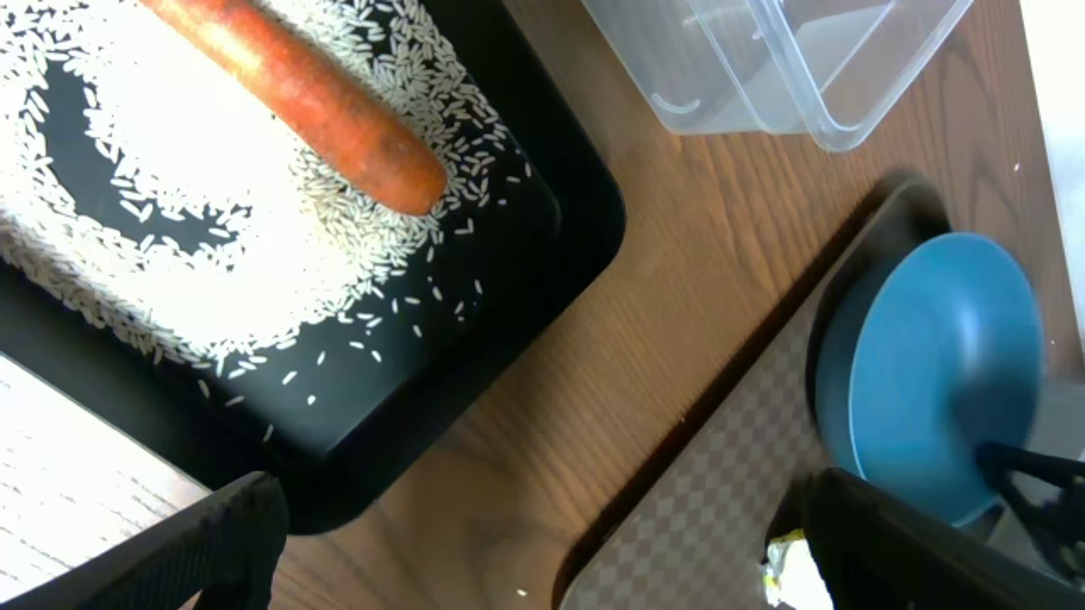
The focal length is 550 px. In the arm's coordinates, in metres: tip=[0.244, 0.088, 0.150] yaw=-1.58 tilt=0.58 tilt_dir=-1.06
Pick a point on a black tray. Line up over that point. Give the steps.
Black tray: at (336, 454)
Going straight down, the gripper lands at: (359, 325)
Error right in the image ≈ -0.013 m
Error up in the image ≈ -0.054 m
Image right, in the arm's axes = (cos(yaw), sin(yaw)) = (cos(-1.58), sin(-1.58)) = (-0.009, -1.000)
Image up, in the arm's axes = (-sin(yaw), cos(yaw)) = (1.000, -0.009)
Move = error right × image right + error up × image up = -0.013 × (-0.009, -1.000) + (-0.054) × (1.000, -0.009) = (-0.054, 0.013) m
Target = tip + move = (0.244, 0.088) + (-0.054, 0.013) = (0.190, 0.101) m
Length of the move = √((-0.054)² + 0.013²) = 0.056 m
Already lined up (within 0.02 m)? 0.056 ≥ 0.02, so no
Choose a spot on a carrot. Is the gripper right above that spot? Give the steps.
Carrot: at (356, 134)
Going straight down, the gripper lands at: (359, 325)
Error right in the image ≈ -0.004 m
Error up in the image ≈ 0.074 m
Image right, in the arm's axes = (cos(yaw), sin(yaw)) = (cos(-1.58), sin(-1.58)) = (-0.009, -1.000)
Image up, in the arm's axes = (-sin(yaw), cos(yaw)) = (1.000, -0.009)
Move = error right × image right + error up × image up = -0.004 × (-0.009, -1.000) + 0.074 × (1.000, -0.009) = (0.074, 0.003) m
Target = tip + move = (0.244, 0.088) + (0.074, 0.003) = (0.318, 0.091) m
Length of the move = √(0.074² + 0.003²) = 0.074 m
Lined up (within 0.02 m)? 0.074 ≥ 0.02, so no
